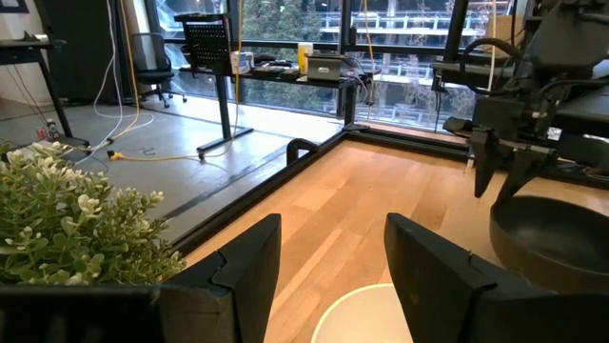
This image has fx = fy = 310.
[request] To get the plant at (79, 234) closer to the gripper, should someone slide it left or right in the camera image?
[reply] right
[request] Which direction in the camera image, right or left, would you advise sending the gripper so it ends up nearer the plant at (79, 234)?
[reply] left
